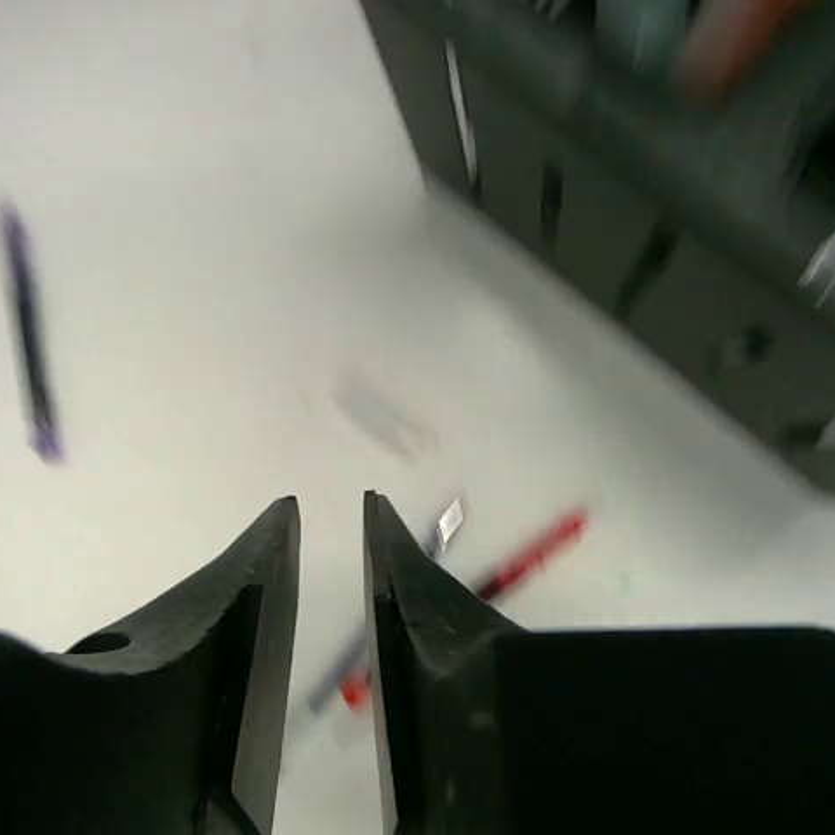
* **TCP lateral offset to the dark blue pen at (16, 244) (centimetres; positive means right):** -15.3
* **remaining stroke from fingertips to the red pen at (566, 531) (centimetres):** 4.9
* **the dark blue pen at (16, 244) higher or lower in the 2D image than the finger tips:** higher
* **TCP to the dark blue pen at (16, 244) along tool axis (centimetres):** 18.9
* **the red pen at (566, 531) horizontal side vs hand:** right
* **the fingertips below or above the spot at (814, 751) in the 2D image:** above
